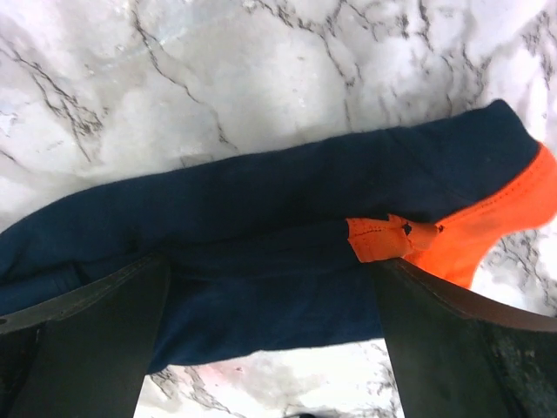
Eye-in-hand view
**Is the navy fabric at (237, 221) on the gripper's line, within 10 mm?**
no

